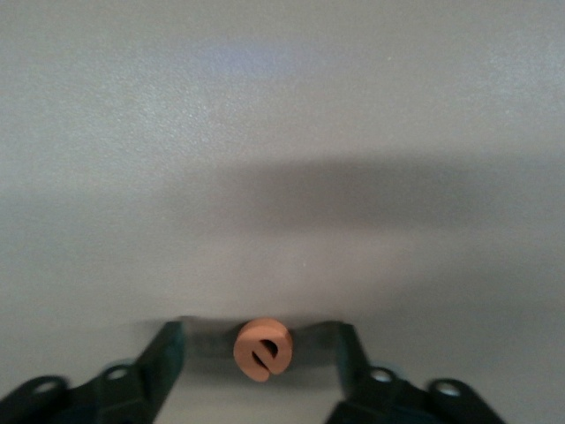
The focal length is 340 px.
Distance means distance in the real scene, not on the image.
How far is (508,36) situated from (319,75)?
74 millimetres

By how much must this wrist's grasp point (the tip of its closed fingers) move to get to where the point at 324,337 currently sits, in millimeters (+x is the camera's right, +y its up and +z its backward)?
(29, 3, 9)

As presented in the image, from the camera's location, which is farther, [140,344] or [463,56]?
[140,344]

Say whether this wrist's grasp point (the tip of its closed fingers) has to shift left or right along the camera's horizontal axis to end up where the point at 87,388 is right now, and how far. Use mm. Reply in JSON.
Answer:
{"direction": "left", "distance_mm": 54}

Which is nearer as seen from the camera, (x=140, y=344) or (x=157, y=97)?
(x=157, y=97)

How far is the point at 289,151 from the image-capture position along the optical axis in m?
0.141

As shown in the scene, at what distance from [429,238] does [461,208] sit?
0.058ft

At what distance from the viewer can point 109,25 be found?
135 mm

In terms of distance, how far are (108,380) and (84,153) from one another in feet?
0.301

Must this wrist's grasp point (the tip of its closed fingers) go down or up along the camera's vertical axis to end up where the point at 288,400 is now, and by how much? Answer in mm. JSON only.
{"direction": "down", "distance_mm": 29}

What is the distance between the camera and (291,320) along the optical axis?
0.154 m

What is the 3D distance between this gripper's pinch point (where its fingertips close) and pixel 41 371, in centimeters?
10.9

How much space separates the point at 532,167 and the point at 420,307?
7.4 centimetres

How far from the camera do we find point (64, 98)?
0.141m

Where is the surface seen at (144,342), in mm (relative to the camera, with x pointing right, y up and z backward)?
(-66, -60, -159)

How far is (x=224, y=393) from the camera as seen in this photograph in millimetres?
162

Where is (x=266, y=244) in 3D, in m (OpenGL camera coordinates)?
(-0.008, -0.013, -0.148)

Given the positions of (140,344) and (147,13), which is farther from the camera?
(140,344)

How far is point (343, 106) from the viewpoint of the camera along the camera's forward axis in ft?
0.450

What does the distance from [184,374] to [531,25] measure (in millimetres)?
207

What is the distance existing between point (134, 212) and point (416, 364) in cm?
14.4

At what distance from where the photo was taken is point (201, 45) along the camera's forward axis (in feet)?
0.443

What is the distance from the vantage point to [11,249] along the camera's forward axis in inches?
6.04

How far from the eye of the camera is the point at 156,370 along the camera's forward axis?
123 mm

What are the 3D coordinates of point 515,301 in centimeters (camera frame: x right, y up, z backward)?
(10.1, -3.9, -14.9)
